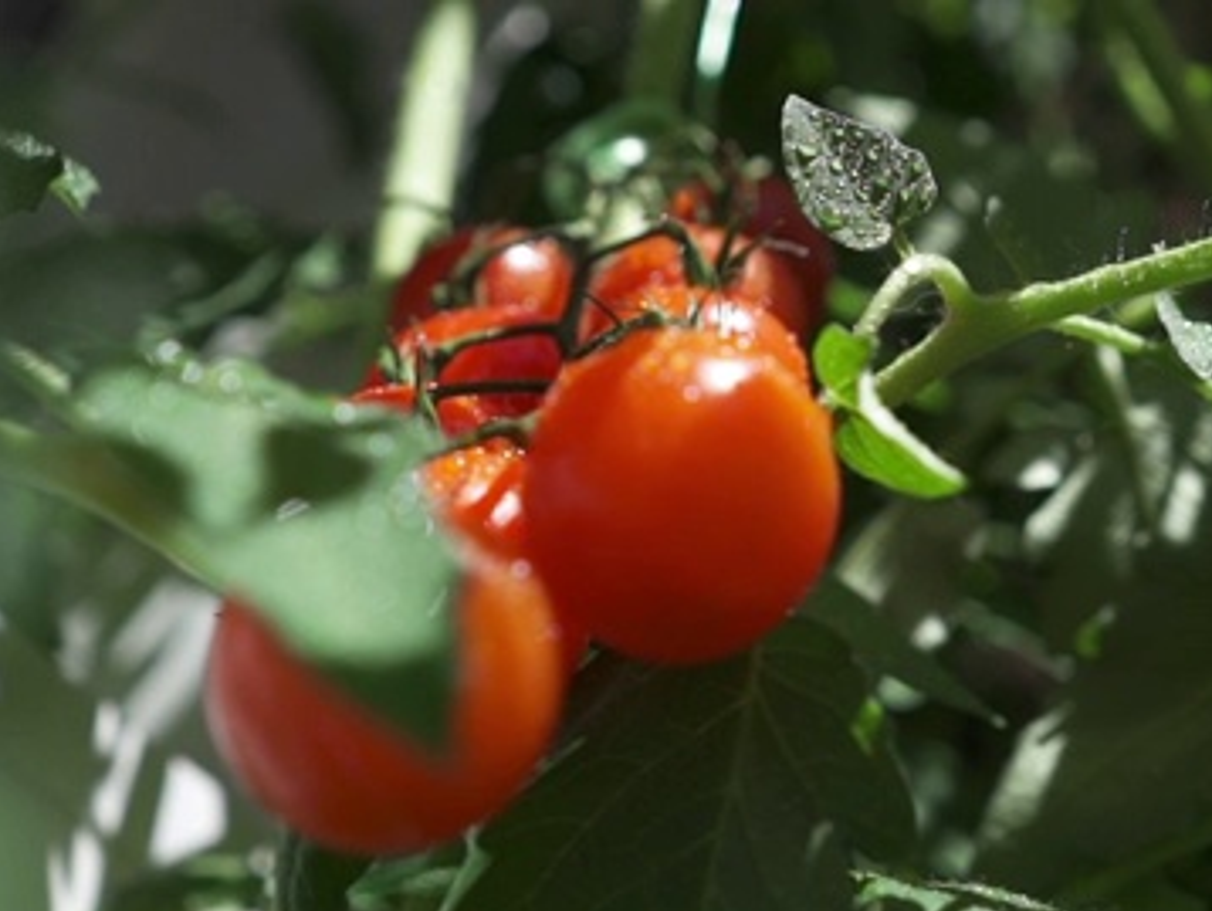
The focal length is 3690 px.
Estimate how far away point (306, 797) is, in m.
0.304
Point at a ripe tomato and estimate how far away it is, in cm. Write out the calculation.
Pixel: (370, 753)
Opposite edges: (228, 760), (563, 685)
Apparent size = √((563 − 228)² + (760 − 685)²) = 343 px
Physical size ≈ 2.8 cm
Distance = focal length × physical size ÷ apparent size = 3690 × 2.8 ÷ 343 = 30.1 cm
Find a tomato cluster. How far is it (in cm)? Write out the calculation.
Pixel: (567, 499)
Opposite edges: (303, 831), (797, 208)
Apparent size = √((797 − 303)² + (831 − 208)²) = 795 px
Physical size ≈ 7.0 cm
Distance = focal length × physical size ÷ apparent size = 3690 × 7.0 ÷ 795 = 32.5 cm
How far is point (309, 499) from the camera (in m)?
0.278
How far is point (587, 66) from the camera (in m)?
0.564
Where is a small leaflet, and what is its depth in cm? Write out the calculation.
Pixel: (854, 174)
Opposite edges: (783, 120), (909, 221)
Apparent size = √((909 − 783)² + (221 − 120)²) = 161 px
Physical size ≈ 1.5 cm
Distance = focal length × physical size ÷ apparent size = 3690 × 1.5 ÷ 161 = 34.4 cm
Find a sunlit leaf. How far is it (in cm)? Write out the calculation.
Pixel: (275, 516)
Opposite edges: (86, 384), (448, 634)
Apparent size = √((448 − 86)² + (634 − 384)²) = 440 px
Physical size ≈ 3.3 cm
Distance = focal length × physical size ÷ apparent size = 3690 × 3.3 ÷ 440 = 27.7 cm
